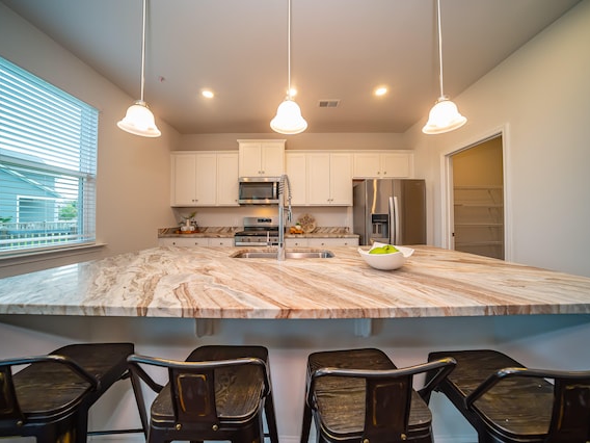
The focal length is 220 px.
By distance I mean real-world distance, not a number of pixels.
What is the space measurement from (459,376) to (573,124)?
6.83ft

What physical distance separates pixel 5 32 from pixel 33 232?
148cm

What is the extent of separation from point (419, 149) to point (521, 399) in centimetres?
349

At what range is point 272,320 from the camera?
1026mm

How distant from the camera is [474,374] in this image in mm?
808

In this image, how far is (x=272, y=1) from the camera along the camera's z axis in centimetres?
157

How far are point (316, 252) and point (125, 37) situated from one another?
2.42 m

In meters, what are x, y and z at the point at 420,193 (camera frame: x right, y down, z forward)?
(1.81, -0.40, 3.23)

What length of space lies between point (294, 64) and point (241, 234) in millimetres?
2342

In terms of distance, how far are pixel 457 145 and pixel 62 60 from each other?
13.5 ft

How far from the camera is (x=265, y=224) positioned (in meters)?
3.87

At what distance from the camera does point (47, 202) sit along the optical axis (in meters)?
1.95

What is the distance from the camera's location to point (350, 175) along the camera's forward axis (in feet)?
11.9

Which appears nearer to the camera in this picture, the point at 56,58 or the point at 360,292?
the point at 360,292

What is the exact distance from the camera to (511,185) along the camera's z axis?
6.90ft

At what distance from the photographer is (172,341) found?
3.37 ft

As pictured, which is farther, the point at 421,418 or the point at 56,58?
the point at 56,58

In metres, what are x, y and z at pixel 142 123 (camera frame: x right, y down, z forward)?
(-0.99, -0.64, 1.45)

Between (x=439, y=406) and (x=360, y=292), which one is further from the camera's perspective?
(x=439, y=406)

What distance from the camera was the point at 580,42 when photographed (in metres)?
1.58

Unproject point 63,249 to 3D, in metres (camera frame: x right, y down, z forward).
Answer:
(-2.09, 0.25, 2.02)

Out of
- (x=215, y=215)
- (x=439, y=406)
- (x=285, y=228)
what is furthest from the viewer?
(x=215, y=215)

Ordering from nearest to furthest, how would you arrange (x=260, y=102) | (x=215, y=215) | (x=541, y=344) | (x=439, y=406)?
(x=541, y=344) < (x=439, y=406) < (x=260, y=102) < (x=215, y=215)
